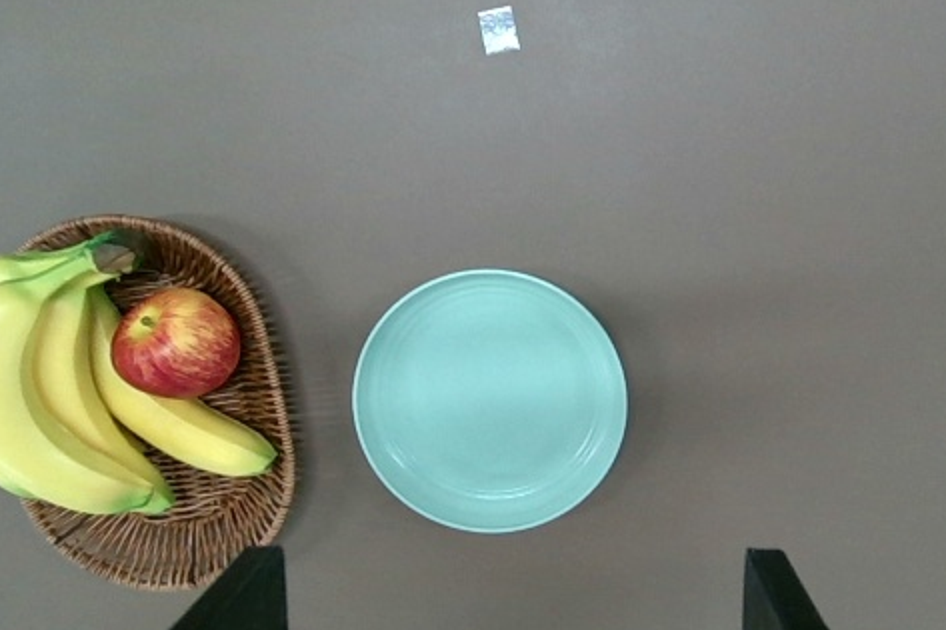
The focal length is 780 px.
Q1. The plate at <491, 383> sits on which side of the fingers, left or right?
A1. left

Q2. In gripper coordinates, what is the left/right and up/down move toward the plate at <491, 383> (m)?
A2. 0.047 to the left / 0.056 down

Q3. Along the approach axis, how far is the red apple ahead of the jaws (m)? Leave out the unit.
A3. 0.335

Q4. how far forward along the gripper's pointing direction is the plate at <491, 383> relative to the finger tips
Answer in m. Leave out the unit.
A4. 0.412

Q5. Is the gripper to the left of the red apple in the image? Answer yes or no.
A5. no

